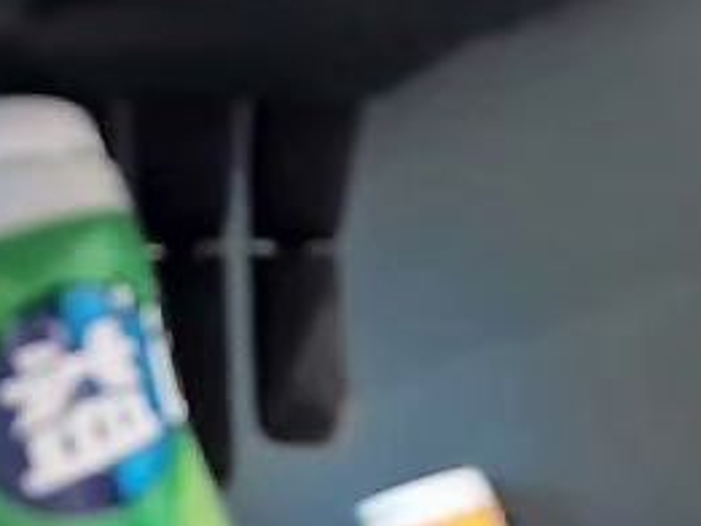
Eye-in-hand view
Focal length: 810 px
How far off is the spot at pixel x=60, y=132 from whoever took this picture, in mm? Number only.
91
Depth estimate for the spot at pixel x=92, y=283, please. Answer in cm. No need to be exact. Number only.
9
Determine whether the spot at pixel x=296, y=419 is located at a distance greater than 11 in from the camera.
No.
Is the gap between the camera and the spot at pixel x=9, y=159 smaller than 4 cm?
No.
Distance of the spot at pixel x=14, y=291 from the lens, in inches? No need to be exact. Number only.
3
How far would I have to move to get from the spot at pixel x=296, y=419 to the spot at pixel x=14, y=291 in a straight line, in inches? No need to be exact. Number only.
2
